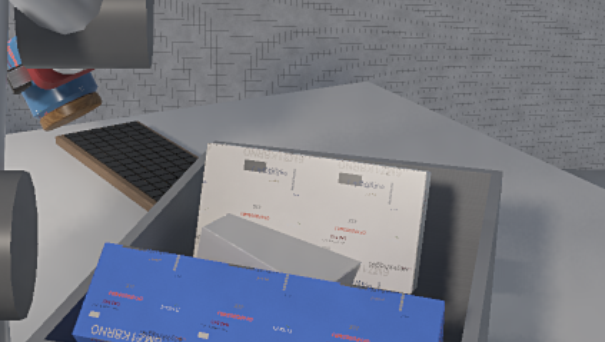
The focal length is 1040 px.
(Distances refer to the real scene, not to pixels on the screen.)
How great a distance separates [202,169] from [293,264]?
0.551 feet

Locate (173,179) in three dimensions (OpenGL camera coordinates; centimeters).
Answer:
(-15.9, -1.1, -128.0)

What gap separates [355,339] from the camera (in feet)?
1.955

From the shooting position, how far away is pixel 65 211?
1.222 metres

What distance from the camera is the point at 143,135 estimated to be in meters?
1.435

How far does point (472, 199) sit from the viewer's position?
0.916 meters

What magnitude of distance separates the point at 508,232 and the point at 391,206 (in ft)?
1.470

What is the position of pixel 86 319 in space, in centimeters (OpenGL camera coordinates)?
(-12.9, -8.9, -61.6)

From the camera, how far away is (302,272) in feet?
2.516

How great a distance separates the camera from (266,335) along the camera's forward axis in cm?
60.1

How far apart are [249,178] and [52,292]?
1.070ft

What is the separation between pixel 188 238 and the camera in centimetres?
88.5

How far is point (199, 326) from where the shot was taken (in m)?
0.608
